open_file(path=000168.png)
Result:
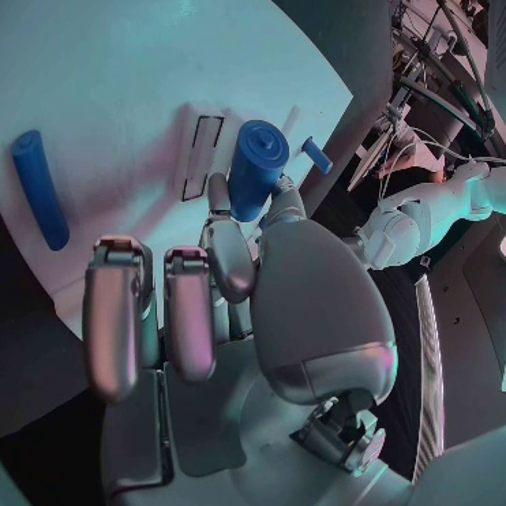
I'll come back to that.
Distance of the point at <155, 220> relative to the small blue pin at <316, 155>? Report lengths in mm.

about 191 mm

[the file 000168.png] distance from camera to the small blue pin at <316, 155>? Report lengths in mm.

about 207 mm

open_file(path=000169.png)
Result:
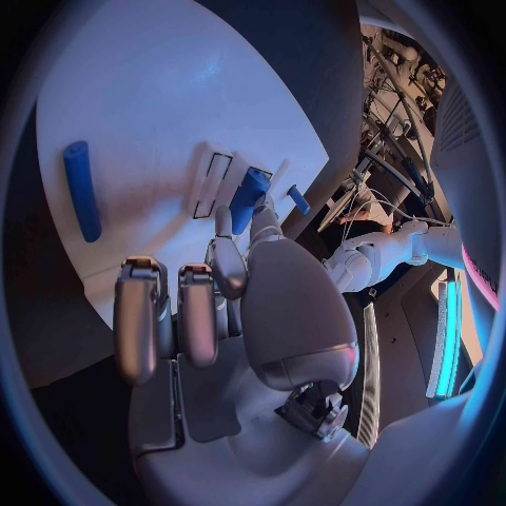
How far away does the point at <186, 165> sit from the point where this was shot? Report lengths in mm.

about 94 mm

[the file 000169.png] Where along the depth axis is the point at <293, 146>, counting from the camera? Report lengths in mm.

about 158 mm

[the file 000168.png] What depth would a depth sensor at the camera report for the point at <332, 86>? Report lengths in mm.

about 174 mm

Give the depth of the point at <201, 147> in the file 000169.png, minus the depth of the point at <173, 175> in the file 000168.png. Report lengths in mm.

-26 mm

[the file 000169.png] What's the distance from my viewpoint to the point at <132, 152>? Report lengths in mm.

about 60 mm

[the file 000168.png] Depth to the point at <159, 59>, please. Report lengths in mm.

about 60 mm

